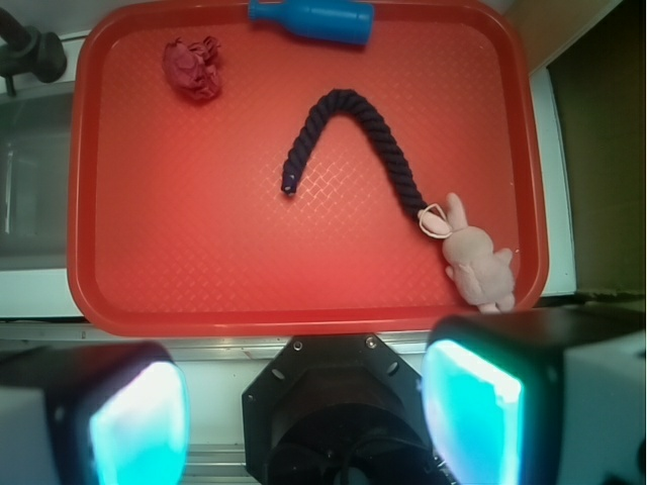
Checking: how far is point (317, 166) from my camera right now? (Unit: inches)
12 in

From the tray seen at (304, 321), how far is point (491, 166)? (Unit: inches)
9 in

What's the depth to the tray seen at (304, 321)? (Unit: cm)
29 cm

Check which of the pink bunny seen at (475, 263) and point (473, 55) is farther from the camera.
Point (473, 55)

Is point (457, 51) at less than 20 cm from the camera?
No

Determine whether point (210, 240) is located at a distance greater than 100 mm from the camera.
Yes

